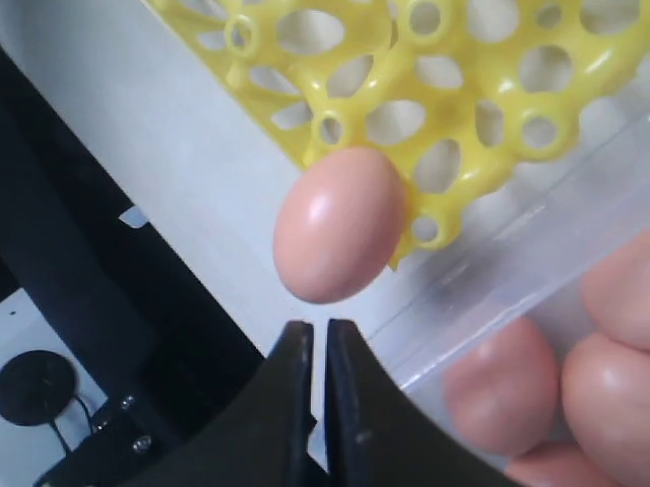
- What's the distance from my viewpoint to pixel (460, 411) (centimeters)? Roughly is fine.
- 20 cm
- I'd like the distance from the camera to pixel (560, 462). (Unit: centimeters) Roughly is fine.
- 19 cm
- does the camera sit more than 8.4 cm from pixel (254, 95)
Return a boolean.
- true
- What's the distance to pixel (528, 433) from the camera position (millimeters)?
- 186 mm
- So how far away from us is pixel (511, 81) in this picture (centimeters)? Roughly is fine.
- 15 cm
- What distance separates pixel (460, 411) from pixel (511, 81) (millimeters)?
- 125 mm
